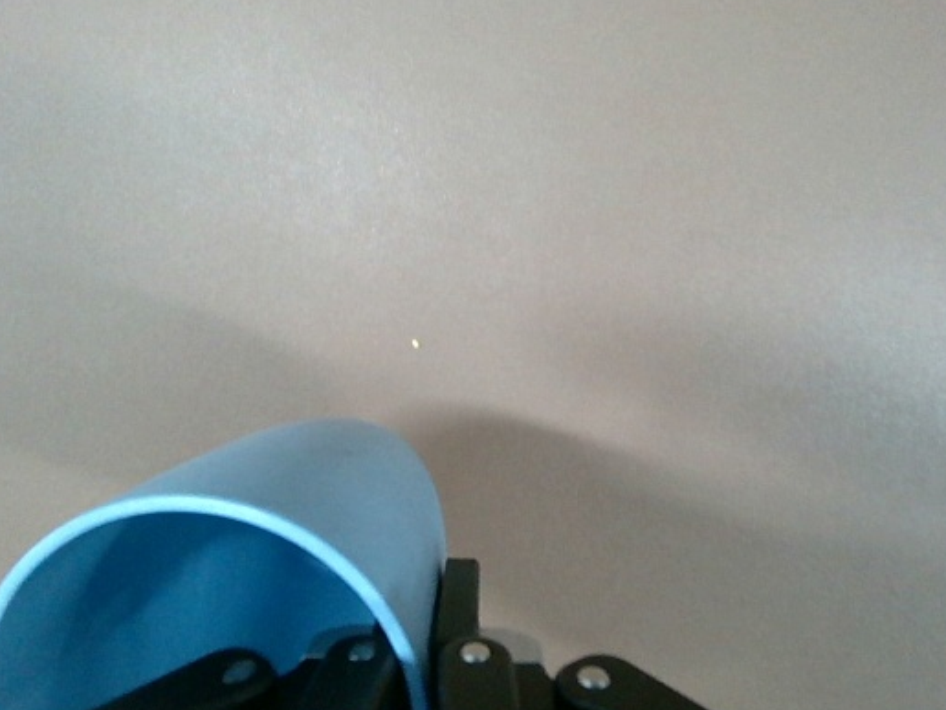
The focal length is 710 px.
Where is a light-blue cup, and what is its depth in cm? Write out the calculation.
Position in the image: (294, 534)
Opposite edges: (7, 576), (431, 609)
Span in pixels = sqrt((431 - 7)**2 + (609 - 576)**2) = 425 px
Real span ~ 7.1 cm
Distance = focal length * real span / span in pixels = 710 * 7.1 / 425 = 11.9 cm
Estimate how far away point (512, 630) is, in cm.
28.1
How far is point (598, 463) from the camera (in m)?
0.27
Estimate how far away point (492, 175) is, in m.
0.26
